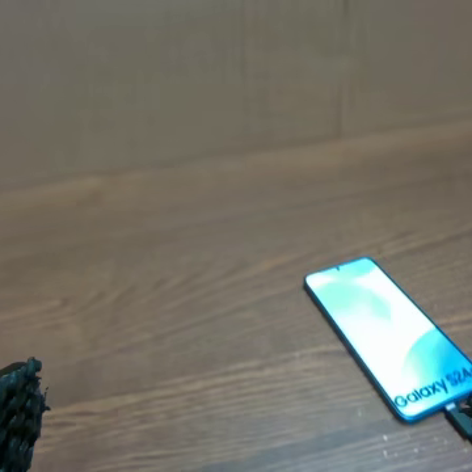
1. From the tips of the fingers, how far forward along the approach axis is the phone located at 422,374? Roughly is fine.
0.17 meters
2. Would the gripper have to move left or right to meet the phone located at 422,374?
right
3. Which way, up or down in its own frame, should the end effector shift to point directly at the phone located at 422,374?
down
